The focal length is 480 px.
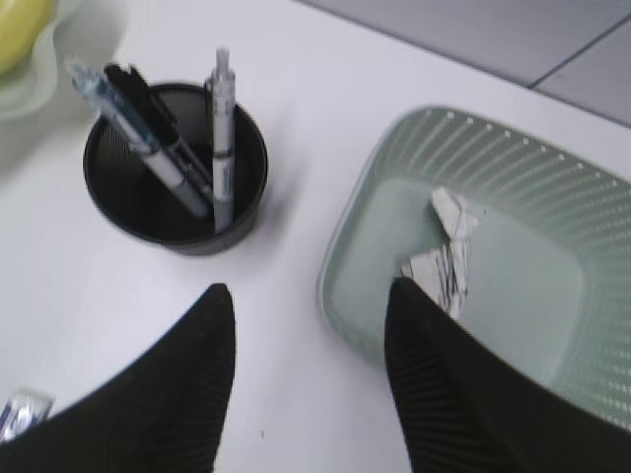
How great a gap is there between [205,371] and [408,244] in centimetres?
25.3

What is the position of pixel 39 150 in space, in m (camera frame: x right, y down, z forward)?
(-0.173, -0.043, 0.304)

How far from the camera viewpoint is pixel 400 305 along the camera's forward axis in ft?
0.345

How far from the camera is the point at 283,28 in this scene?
0.345 metres

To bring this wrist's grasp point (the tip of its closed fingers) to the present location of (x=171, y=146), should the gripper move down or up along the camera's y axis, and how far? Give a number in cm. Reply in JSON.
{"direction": "up", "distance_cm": 6.1}

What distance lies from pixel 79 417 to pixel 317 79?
11.95 inches

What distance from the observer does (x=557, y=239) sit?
33.6 cm

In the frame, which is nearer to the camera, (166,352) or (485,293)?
(166,352)

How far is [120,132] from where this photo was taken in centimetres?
21.4

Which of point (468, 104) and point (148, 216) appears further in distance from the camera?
point (468, 104)

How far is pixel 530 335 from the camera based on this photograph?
334mm

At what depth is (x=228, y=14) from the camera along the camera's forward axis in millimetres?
340

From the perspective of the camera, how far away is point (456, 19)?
0.321m

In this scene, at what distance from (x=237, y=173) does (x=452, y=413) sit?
8.85 inches

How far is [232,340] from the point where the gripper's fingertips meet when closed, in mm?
21

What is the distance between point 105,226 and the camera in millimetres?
304

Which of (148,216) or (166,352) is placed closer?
(166,352)

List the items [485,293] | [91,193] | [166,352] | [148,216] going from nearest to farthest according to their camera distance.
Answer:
[166,352] → [91,193] → [148,216] → [485,293]

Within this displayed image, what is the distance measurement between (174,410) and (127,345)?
0.818 feet

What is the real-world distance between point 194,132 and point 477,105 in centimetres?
21.1

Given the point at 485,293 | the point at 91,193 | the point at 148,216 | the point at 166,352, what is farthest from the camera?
the point at 485,293

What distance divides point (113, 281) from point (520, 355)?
0.270 m

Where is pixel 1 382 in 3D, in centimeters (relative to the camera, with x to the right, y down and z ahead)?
(-18.4, 9.6, 28.4)

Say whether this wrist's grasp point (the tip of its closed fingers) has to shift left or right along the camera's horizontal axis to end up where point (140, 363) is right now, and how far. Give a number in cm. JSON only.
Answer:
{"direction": "left", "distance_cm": 2.9}

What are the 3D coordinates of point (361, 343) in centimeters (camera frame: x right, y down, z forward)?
(2.8, 8.2, 31.7)

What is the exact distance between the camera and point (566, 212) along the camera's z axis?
30.4 cm

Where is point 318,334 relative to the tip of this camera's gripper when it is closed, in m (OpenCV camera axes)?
(0.002, 0.050, 0.193)
